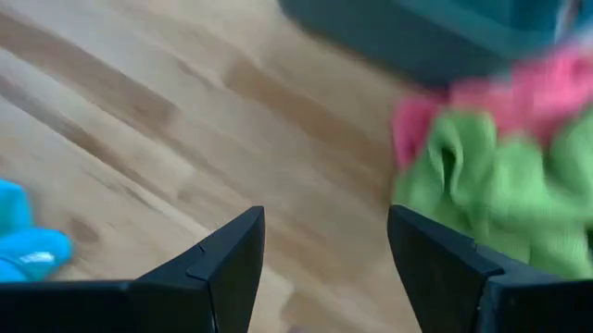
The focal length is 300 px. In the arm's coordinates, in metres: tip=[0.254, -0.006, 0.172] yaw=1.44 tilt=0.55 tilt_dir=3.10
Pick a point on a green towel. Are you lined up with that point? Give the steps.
Green towel: pixel (505, 191)
Spot straight below the gripper: (324, 223)
Offset right in the picture ~ 0.140 m
Offset up in the picture ~ 0.024 m
Picture right, in the arm's axes = (cos(yaw), sin(yaw)) = (cos(1.44), sin(1.44)) = (0.130, 0.991)
Picture up, in the arm's axes = (-sin(yaw), cos(yaw)) = (-0.991, 0.130)
Move = offset right * picture right + offset up * picture up = 0.140 * (0.130, 0.991) + 0.024 * (-0.991, 0.130) = (-0.006, 0.142) m
Goal = tip + move = (0.254, -0.006) + (-0.006, 0.142) = (0.248, 0.136) m
Length of the move = sqrt((-0.006)**2 + 0.142**2) = 0.142 m
Lined up (within 0.02 m)? 0.142 >= 0.02, so no
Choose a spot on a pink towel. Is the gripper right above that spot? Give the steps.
Pink towel: pixel (532, 103)
Spot straight below the gripper: (324, 223)
Offset right in the picture ~ 0.177 m
Offset up in the picture ~ 0.100 m
Picture right, in the arm's axes = (cos(yaw), sin(yaw)) = (cos(1.44), sin(1.44)) = (0.130, 0.991)
Picture up, in the arm's axes = (-sin(yaw), cos(yaw)) = (-0.991, 0.130)
Move = offset right * picture right + offset up * picture up = 0.177 * (0.130, 0.991) + 0.100 * (-0.991, 0.130) = (-0.076, 0.188) m
Goal = tip + move = (0.254, -0.006) + (-0.076, 0.188) = (0.178, 0.182) m
Length of the move = sqrt((-0.076)**2 + 0.188**2) = 0.203 m
Lined up (within 0.02 m)? 0.203 >= 0.02, so no
